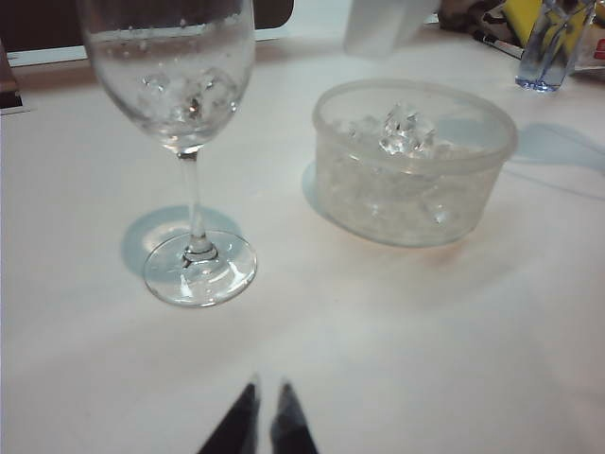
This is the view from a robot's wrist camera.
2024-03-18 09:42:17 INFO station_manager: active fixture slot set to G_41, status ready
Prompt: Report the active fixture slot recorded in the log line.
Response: The active fixture slot is G_41.

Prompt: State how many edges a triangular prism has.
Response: Nine edges

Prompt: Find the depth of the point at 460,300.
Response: about 28.1 cm

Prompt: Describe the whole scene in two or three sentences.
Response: A stemmed wine glass and a round translucent tub, both holding clear ice-like pieces, stand on a white surface. A blurry white object is partly visible at the top, and a clear glass vessel stands near some yellow and patterned items at the top right. Dark gripper tips show at the bottom edge.

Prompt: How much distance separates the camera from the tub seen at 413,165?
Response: about 28.0 cm

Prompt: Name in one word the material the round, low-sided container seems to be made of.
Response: Plastic

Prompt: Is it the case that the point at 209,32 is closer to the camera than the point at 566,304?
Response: yes

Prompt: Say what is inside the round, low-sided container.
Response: Clear, ice-like chunks

